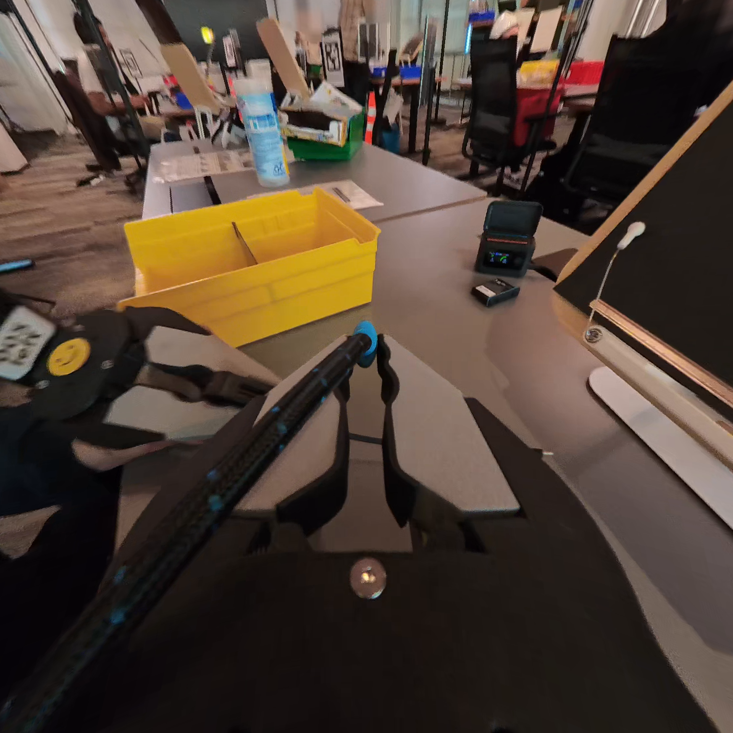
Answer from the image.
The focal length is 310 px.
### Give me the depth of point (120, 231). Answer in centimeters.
259.9 cm

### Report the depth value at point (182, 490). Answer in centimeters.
6.8 cm

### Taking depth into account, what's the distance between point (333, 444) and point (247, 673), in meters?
0.044 m

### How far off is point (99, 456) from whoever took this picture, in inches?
9.5 in

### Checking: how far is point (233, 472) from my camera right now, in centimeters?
7.0 cm

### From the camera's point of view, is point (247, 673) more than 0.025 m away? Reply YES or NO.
YES

